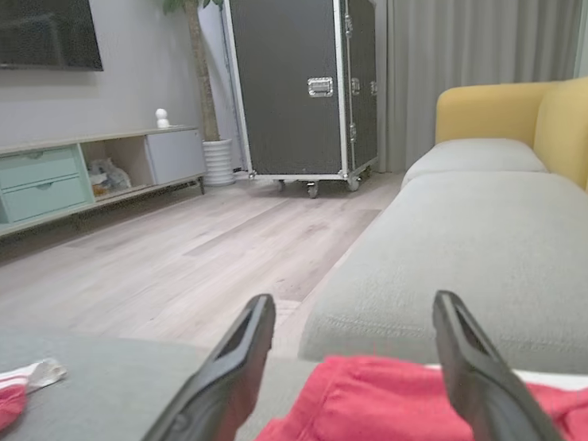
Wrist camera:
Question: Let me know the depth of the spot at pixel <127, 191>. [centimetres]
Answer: It's 261.8 cm away.

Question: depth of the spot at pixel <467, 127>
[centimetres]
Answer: Maybe 245.0 cm.

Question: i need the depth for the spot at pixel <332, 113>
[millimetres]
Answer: The spot at pixel <332, 113> sits about 2517 mm away.

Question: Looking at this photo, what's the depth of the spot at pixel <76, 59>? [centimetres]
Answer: 254.6 cm from the camera.

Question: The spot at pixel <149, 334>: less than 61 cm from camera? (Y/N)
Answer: N

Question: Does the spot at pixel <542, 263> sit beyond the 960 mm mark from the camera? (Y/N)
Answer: N

